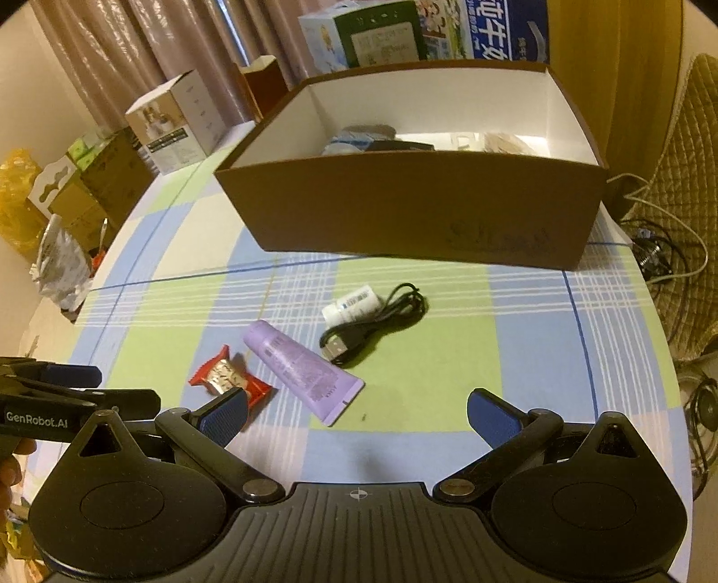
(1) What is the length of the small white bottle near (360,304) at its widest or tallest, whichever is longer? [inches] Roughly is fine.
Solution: Maybe 2 in.
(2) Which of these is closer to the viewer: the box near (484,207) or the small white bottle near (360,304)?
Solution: The closer one is the box.
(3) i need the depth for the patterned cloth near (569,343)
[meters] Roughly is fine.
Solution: Somewhere near 0.23 m.
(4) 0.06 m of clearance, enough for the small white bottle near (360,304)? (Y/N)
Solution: Y.
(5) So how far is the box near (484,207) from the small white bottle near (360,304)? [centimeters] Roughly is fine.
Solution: My estimate is 13 cm.
